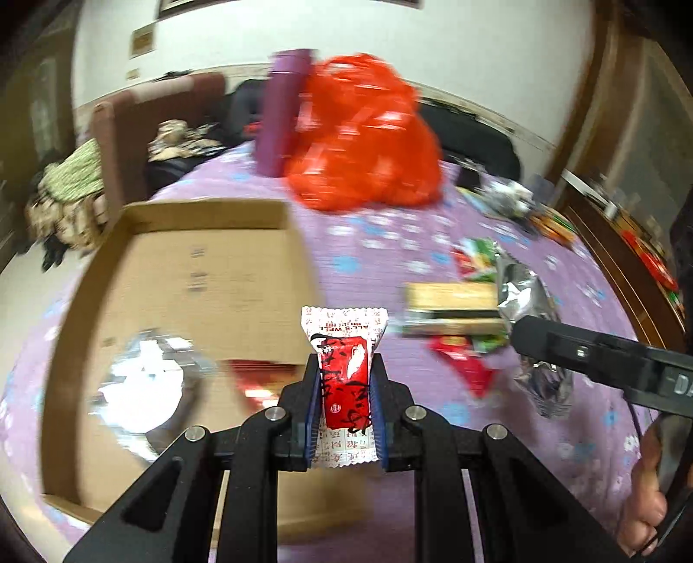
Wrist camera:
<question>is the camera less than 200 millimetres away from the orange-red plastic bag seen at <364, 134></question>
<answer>no</answer>
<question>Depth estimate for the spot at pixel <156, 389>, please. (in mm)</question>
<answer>124</answer>
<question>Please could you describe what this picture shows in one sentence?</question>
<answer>A black gripper holds a small red-and-white packet over a table with a purple patterned cloth, where an open cardboard box, shiny packets and a large orange-red plastic bag are resting.</answer>
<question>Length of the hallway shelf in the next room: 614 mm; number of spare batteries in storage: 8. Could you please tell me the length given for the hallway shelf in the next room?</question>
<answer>614 mm</answer>
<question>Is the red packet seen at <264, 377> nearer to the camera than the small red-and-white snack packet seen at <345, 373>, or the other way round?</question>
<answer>small red-and-white snack packet</answer>
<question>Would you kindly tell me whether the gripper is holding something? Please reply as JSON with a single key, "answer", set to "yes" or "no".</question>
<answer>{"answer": "yes"}</answer>
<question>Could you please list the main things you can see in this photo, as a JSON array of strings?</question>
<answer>["black gripper", "red-and-white packet", "open cardboard box", "silver packets", "red packets", "orange-red plastic bag", "purple cylindrical object", "patterned purple tablecloth", "hand"]</answer>
